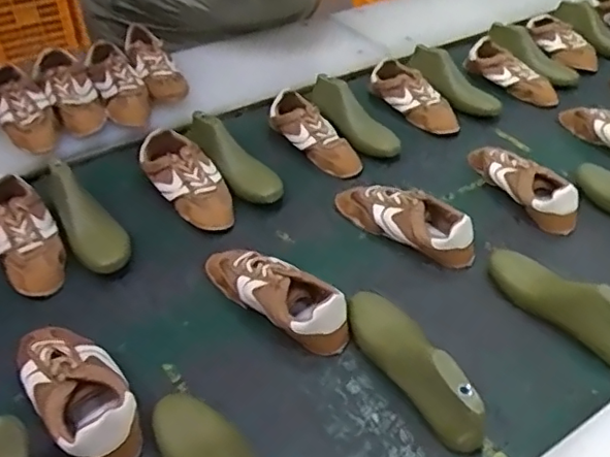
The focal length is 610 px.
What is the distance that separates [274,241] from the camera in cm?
97.9

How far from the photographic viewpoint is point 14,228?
89.2cm

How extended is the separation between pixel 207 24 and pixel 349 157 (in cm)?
43.5

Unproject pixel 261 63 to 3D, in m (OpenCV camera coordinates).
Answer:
(-0.094, -0.358, 1.318)

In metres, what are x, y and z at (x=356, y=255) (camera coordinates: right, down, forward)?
(0.083, 0.043, 0.972)

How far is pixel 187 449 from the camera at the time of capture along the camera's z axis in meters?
0.653

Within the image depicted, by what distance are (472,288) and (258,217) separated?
0.364 metres

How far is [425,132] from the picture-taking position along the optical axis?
1.211 meters

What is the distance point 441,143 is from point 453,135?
1.49 inches

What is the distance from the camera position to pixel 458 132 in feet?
3.983

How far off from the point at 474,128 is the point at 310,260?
0.498 metres

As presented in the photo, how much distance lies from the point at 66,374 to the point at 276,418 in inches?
9.76

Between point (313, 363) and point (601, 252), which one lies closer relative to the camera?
point (313, 363)

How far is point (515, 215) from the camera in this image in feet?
3.370

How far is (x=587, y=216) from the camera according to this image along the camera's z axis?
1027 mm

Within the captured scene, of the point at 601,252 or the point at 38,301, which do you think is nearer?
the point at 38,301

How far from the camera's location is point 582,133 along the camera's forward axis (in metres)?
1.206

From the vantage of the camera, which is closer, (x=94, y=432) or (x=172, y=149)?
(x=94, y=432)

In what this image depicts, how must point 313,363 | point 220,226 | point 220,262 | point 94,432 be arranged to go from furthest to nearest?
point 220,226 > point 220,262 > point 313,363 > point 94,432

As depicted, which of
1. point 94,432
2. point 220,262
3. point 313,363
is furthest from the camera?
point 220,262

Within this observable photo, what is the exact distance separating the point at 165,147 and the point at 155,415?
50.5 centimetres

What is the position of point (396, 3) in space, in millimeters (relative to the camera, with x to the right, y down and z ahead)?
(240, -587, 1581)

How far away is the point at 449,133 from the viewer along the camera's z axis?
3.957ft
